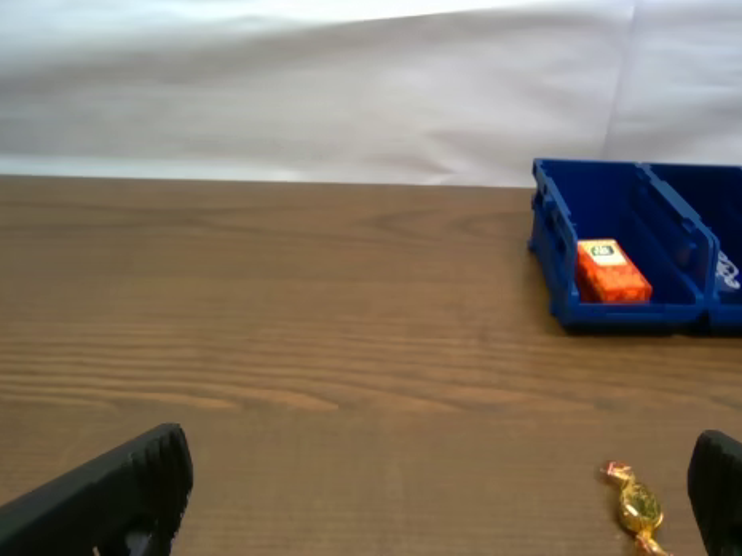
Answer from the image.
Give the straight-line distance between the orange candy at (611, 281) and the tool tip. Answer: Looks like 0.303 meters.
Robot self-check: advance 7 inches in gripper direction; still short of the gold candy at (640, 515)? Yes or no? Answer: No
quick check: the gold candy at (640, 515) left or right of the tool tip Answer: The answer is right.
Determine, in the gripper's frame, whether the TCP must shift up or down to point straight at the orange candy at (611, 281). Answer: Move down.
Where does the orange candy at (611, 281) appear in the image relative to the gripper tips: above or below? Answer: In the image, the orange candy at (611, 281) is above the gripper tips.
